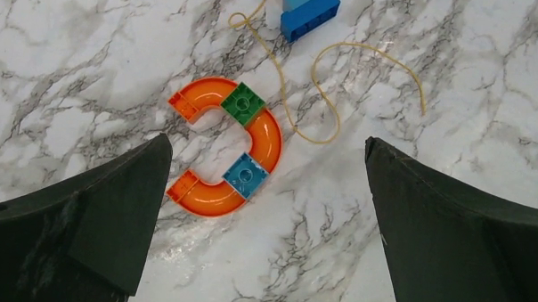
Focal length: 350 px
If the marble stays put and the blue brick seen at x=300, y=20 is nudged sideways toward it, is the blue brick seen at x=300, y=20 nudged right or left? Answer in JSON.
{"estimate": "left"}
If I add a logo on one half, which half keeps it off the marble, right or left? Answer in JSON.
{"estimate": "right"}
